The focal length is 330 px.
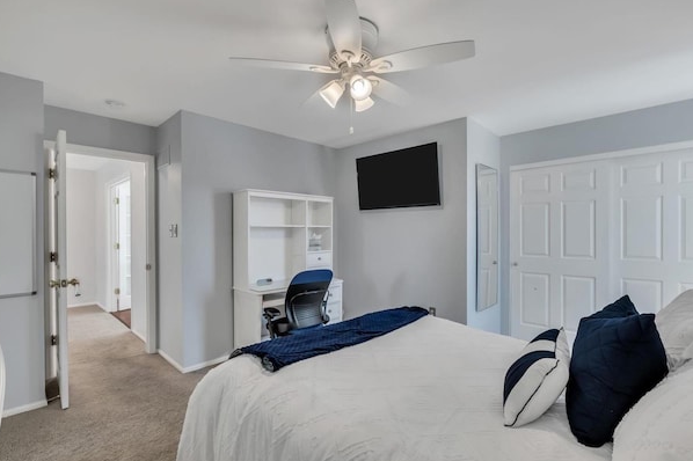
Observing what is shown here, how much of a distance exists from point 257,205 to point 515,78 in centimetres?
274

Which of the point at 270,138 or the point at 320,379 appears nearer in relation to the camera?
the point at 320,379

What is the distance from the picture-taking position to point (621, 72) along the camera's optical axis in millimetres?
2337

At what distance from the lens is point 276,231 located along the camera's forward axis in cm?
388

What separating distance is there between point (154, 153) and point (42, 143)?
3.60 ft

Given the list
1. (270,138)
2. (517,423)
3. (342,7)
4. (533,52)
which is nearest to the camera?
(517,423)

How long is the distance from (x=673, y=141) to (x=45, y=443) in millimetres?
5283

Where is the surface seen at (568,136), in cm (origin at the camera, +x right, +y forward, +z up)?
(235, 343, 100)

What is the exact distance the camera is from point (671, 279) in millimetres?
2893

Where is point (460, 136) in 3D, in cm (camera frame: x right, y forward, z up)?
(116, 330, 95)

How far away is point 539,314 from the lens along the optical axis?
3.64 meters

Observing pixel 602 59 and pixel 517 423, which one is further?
pixel 602 59

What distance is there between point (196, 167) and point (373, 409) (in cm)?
287

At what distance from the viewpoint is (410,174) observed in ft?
12.0

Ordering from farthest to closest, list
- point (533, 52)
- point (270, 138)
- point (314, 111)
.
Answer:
point (270, 138)
point (314, 111)
point (533, 52)

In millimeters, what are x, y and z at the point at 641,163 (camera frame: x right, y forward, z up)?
(2791, 3046, 629)

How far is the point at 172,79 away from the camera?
2.50 m

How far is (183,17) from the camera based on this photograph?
5.86 feet

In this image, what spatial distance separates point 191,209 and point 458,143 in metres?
2.72

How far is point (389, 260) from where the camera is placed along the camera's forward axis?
3945mm

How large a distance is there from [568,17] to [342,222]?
322 centimetres

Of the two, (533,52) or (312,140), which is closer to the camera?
(533,52)

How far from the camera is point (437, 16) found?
69.0 inches
